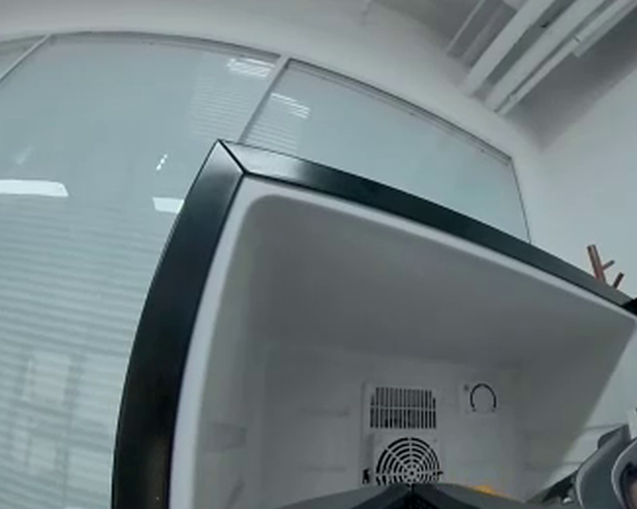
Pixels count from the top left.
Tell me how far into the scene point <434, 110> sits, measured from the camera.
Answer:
approx. 47.2 in
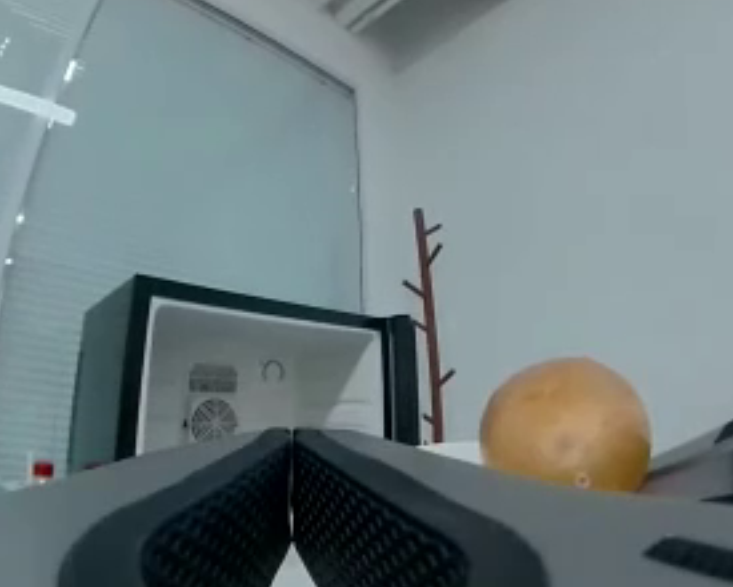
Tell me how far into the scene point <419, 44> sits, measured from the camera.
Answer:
approx. 66.7 in
